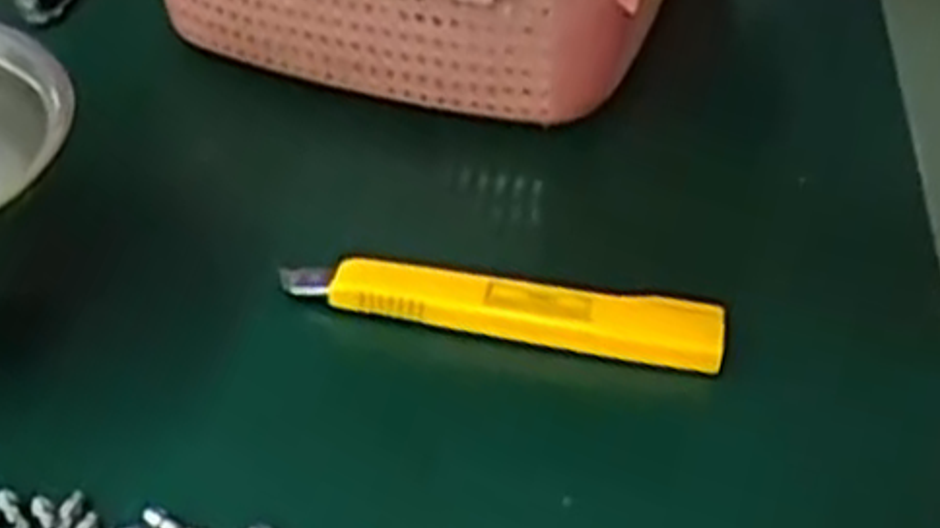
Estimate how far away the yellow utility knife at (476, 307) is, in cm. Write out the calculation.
Opposite edges: (279, 273), (725, 341)
Actual size across the line of sight ≈ 13.1 cm
Size in the image = sqrt((725 - 279)^2 + (341 - 273)^2) = 451 px
Focal length ≈ 1330 px
Depth = focal length * actual size / size in the image = 1330 * 13.1 / 451 = 38.6 cm
